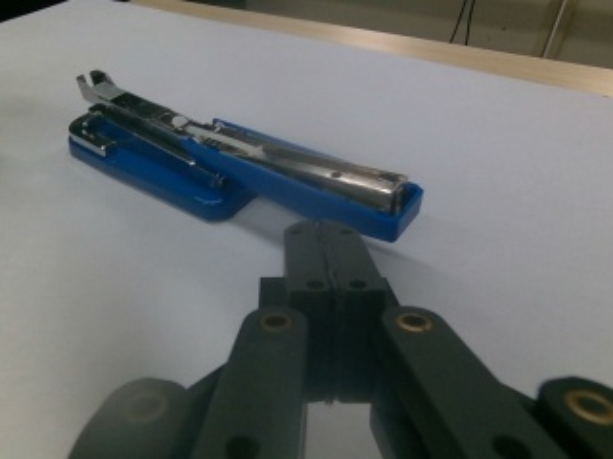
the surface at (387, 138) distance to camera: 25.1 cm
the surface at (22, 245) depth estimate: 19.3 cm
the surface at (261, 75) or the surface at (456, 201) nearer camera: the surface at (456, 201)
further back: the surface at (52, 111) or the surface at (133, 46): the surface at (133, 46)
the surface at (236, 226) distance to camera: 19.8 cm
